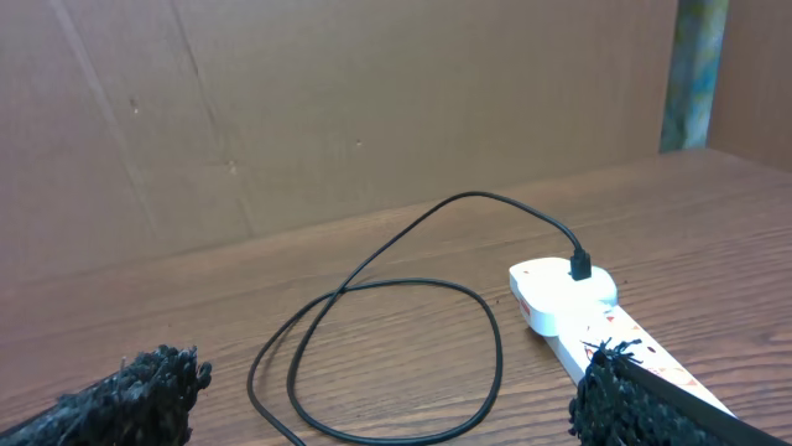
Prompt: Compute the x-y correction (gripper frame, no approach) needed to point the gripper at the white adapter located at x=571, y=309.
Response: 130 mm right, 110 mm down

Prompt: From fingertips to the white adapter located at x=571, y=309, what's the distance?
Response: Approx. 241 mm

